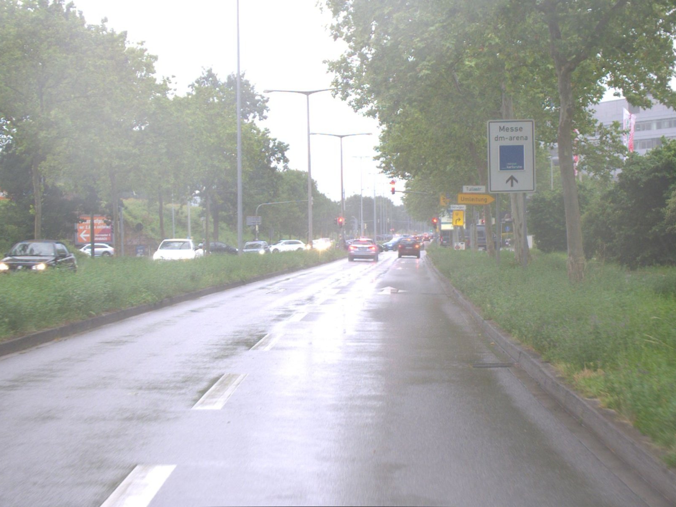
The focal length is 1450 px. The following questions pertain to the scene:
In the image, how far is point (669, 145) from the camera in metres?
56.4

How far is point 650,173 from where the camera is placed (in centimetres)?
5525

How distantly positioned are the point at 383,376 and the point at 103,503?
690 centimetres

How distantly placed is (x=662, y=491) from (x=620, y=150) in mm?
50126

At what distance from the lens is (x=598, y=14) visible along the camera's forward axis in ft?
87.2

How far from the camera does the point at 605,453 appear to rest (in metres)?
9.84

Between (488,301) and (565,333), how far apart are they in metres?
11.2

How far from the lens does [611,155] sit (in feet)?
186

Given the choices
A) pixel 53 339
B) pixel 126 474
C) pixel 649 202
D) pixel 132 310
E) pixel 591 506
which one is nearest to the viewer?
pixel 591 506

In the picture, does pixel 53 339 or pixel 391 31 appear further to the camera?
pixel 391 31

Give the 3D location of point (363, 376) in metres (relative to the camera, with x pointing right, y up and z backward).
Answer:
(0.26, -1.23, -14.64)

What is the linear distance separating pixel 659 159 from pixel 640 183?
2194mm

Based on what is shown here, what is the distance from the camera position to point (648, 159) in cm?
5718

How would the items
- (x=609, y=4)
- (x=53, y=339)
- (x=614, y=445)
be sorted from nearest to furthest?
(x=614, y=445), (x=53, y=339), (x=609, y=4)

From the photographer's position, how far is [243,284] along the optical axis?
38.9m

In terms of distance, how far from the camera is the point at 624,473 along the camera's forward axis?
9.01 metres

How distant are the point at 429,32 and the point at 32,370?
2526cm

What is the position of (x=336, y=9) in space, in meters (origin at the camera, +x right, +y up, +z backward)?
(-0.06, 6.65, -39.77)

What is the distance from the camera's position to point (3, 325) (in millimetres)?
17510

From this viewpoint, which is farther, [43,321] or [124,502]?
[43,321]

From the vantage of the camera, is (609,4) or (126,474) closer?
(126,474)

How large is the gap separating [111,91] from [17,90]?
12.7ft

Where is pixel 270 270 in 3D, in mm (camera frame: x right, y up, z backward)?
(-2221, -566, -47665)
